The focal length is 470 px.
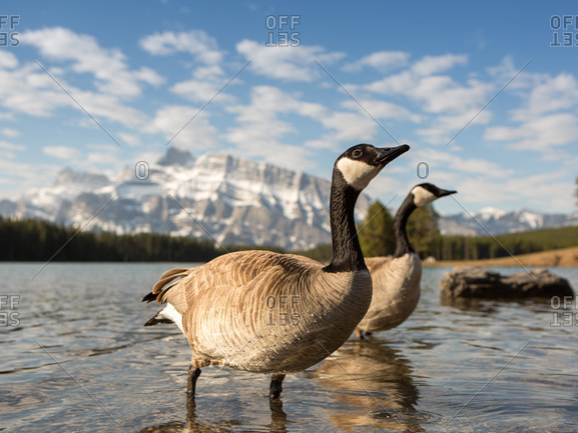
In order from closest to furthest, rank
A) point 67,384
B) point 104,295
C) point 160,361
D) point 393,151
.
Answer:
point 393,151 → point 67,384 → point 160,361 → point 104,295

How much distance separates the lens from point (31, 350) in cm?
1046

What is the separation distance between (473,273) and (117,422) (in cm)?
2160

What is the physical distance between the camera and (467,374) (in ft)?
27.8

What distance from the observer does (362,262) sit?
5715 millimetres

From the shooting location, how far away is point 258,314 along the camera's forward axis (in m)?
5.48

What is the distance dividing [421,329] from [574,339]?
3950 millimetres

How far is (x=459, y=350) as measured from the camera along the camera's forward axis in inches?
421

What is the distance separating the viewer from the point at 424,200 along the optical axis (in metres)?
11.9

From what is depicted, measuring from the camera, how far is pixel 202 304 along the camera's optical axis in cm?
621

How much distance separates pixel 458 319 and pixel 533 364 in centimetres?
692

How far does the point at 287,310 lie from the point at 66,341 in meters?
8.41

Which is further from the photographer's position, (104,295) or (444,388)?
(104,295)

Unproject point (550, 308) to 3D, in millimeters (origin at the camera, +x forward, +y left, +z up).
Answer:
(19661, -11001, -3881)

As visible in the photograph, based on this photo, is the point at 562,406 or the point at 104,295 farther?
the point at 104,295

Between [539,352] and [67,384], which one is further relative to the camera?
[539,352]

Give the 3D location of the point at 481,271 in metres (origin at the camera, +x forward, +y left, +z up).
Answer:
(24.48, -10.05, -2.88)

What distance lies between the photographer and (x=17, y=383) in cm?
778

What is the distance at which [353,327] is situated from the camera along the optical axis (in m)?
5.76

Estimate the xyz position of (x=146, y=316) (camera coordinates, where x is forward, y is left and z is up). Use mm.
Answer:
(16577, 4962, -3501)

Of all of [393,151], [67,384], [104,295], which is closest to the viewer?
[393,151]

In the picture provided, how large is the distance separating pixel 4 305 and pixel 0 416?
1534 cm

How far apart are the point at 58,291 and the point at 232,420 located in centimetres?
2468
